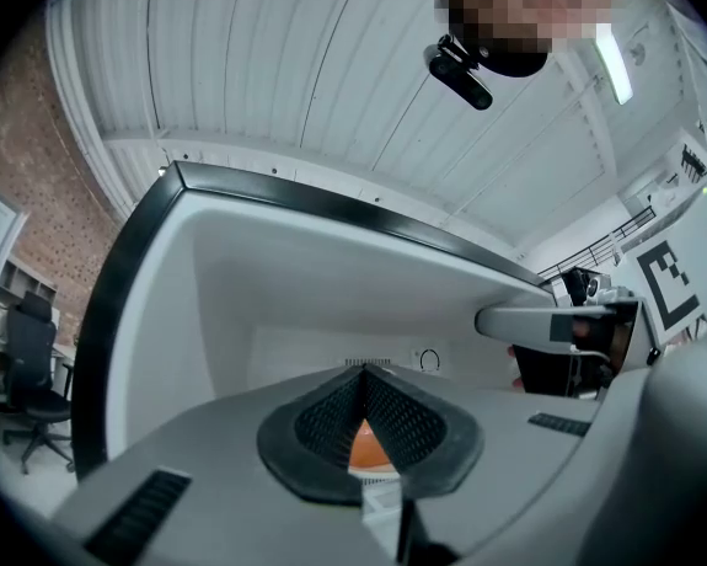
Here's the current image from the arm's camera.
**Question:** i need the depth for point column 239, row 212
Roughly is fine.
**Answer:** 0.07 m

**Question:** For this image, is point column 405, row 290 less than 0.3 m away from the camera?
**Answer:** yes

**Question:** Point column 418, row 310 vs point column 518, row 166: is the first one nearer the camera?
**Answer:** yes

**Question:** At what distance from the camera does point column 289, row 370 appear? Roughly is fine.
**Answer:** 0.23 m

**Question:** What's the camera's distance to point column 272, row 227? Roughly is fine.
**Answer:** 0.08 m

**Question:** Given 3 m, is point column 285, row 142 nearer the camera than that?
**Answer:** yes

